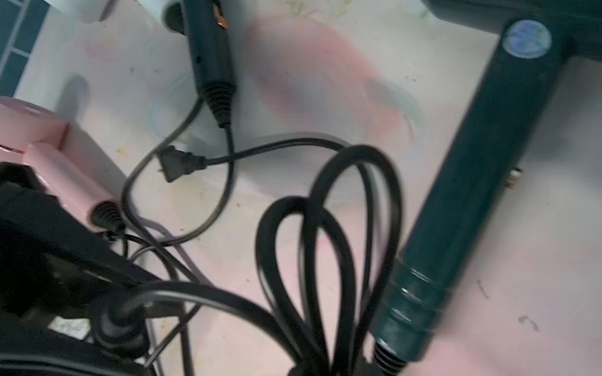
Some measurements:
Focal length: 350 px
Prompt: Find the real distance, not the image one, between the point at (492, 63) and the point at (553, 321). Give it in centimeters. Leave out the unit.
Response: 12.2

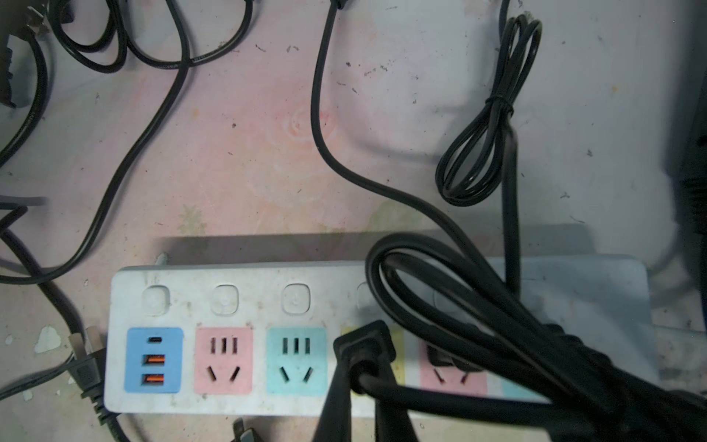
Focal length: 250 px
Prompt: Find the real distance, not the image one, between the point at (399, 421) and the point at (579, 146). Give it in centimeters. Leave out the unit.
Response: 19.6

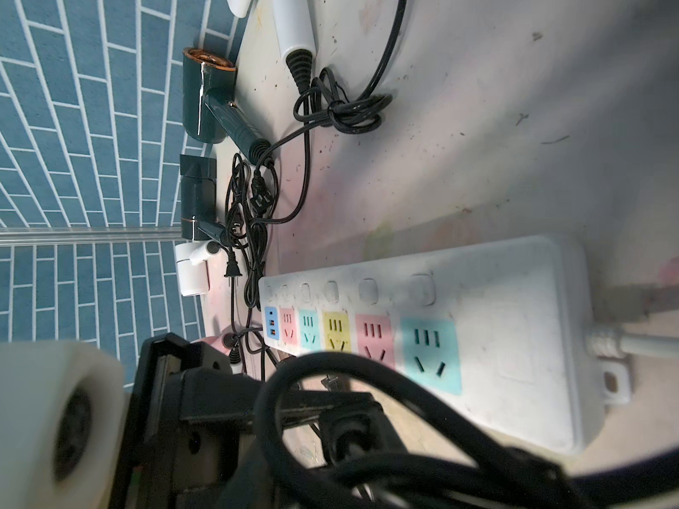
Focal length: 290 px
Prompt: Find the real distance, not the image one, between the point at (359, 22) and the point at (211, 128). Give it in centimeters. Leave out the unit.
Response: 32.0

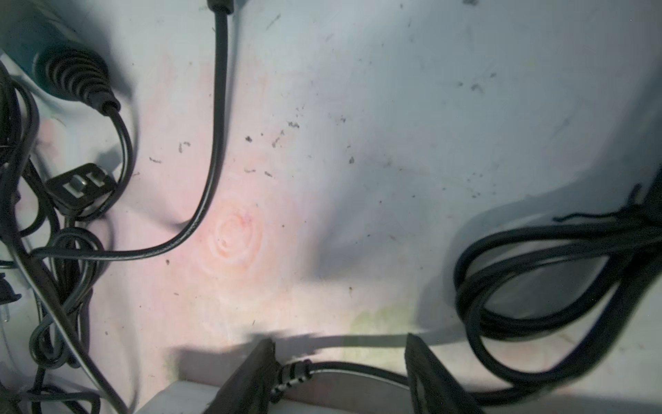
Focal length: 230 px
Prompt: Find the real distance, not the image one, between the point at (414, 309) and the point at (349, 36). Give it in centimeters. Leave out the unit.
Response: 11.4

